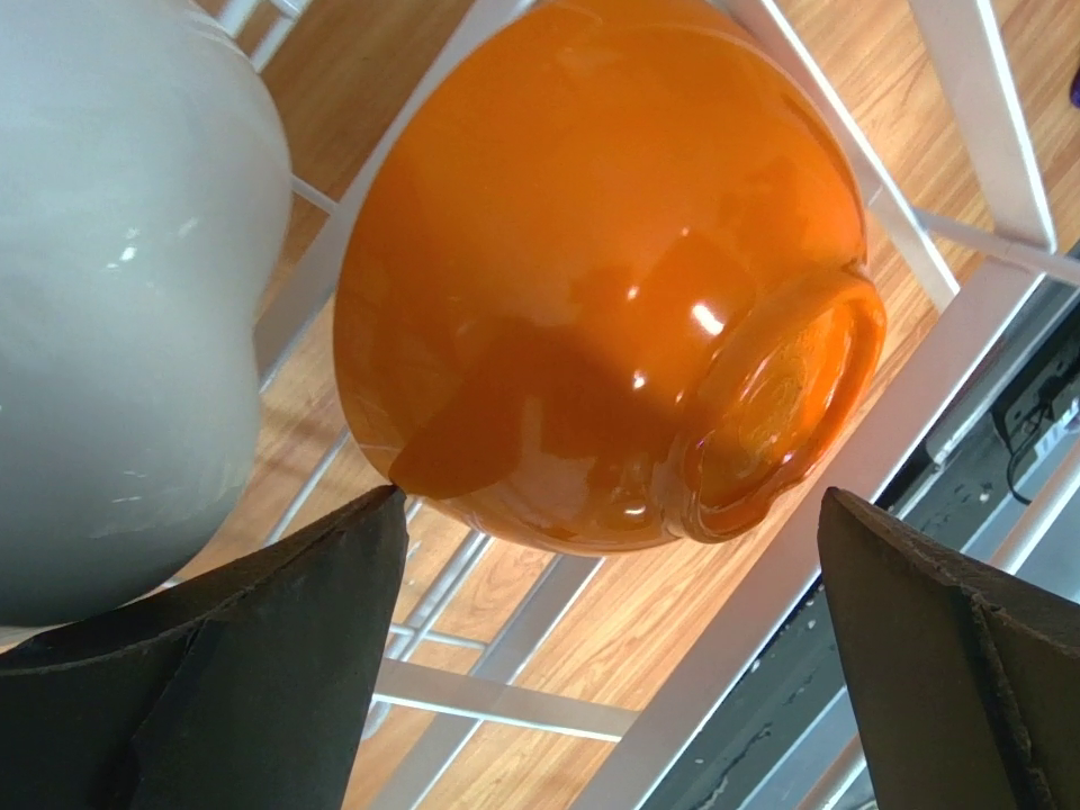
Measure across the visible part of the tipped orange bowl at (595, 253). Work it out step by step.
True span: about 9.5 cm
Edge pixels: (450, 515), (780, 69)
Span in pixels = sqrt((780 - 450)^2 + (515 - 69)^2) = 555 px
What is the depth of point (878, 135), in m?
0.274
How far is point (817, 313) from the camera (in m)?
0.116
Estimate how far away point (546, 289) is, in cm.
10.3
